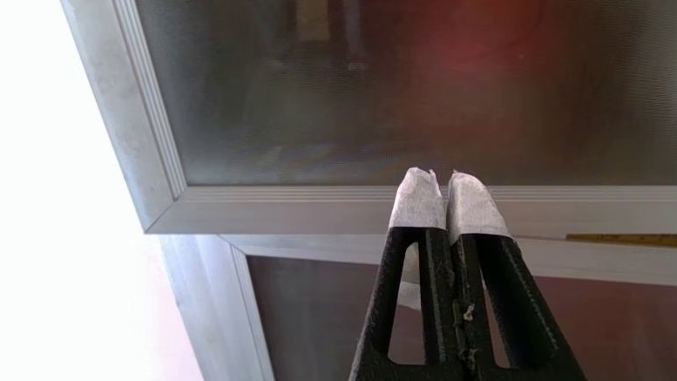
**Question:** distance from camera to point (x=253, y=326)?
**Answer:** Maybe 18.4 inches.

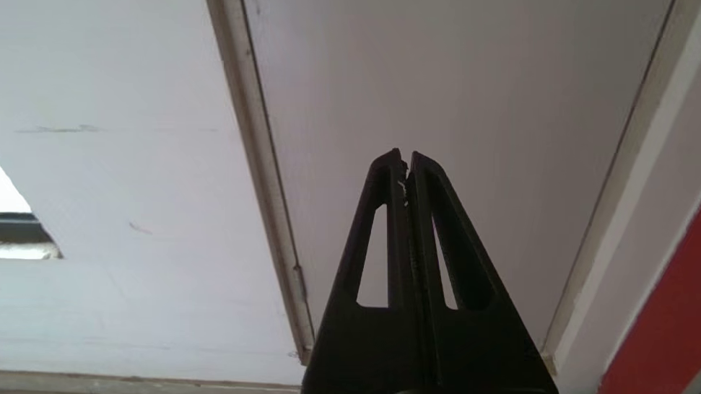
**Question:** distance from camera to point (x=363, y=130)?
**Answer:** Maybe 26.8 inches.

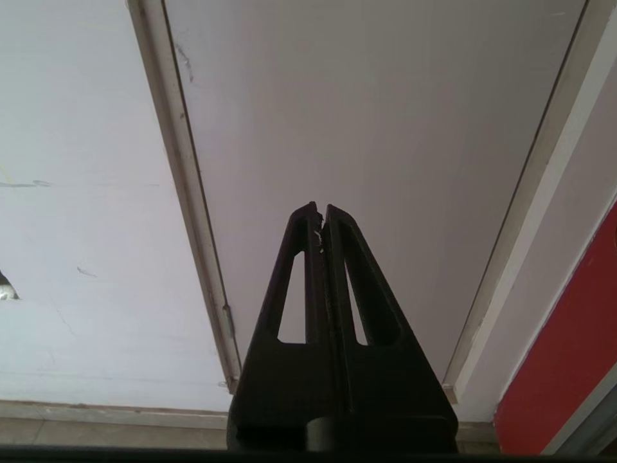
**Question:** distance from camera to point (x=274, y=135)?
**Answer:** Maybe 24.7 inches.

